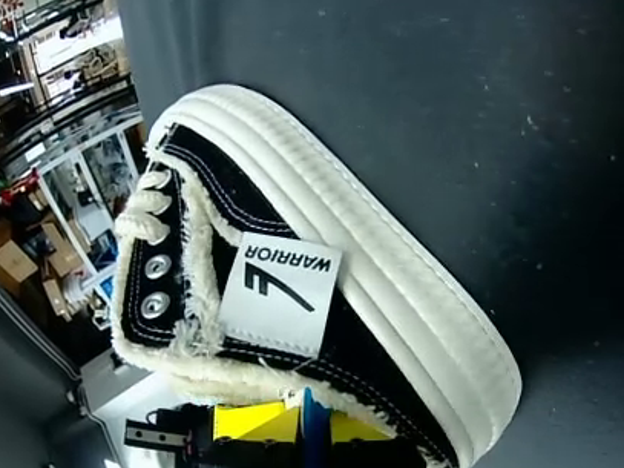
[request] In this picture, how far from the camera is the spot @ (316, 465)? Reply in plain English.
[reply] The spot @ (316, 465) appears at a camera distance of 3.0 in.
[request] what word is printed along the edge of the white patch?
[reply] warrior
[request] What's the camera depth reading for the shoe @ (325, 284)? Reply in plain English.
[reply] From where the picture was taken, the shoe @ (325, 284) is about 3.6 in away.
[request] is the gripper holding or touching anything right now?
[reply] it looks like the gripper is at the edge of a black and cream shoe, but it's hard to tell if it has a firm hold.
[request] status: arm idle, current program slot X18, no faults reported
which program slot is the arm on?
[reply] slot X18
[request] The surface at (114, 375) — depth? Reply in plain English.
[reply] From the viewpoint of this photo, the surface at (114, 375) is 116.3 in away.
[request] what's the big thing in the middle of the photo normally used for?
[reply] walking
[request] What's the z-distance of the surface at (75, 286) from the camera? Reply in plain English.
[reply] The image puts the surface at (75, 286) at a depth of 88.3 in.
